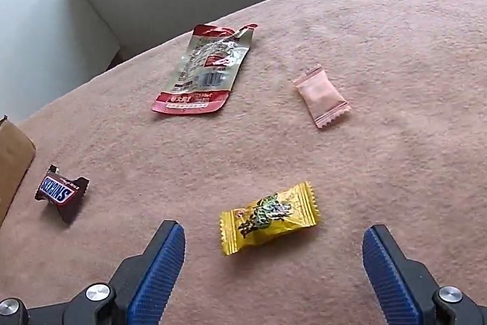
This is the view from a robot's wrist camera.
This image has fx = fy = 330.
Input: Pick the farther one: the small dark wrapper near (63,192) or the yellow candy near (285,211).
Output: the small dark wrapper
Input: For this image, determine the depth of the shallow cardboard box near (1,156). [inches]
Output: 12 in
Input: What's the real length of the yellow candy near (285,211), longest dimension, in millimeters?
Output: 48 mm
